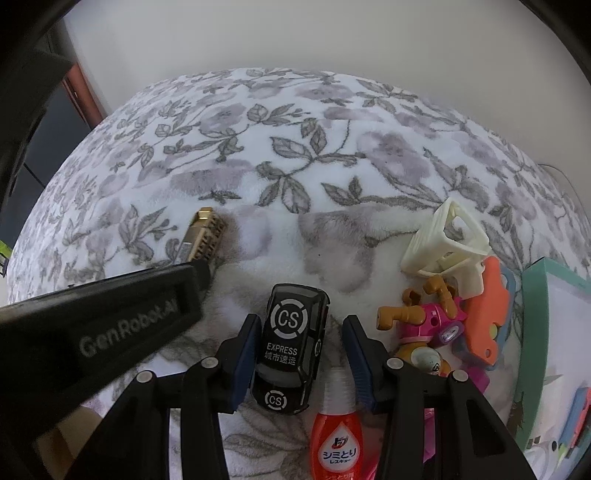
1. So how far away from us is the red bottle at (338, 435) in this picture in cm?
The camera is 8.5 cm from the red bottle at (338, 435).
2. How far off is the spot at (322, 154) from whoever took this picture in cm?
Maybe 18.5 cm.
3. camera to the black toy car at (291, 347) distance pls
I need it in cm.
Its depth is about 9.9 cm.
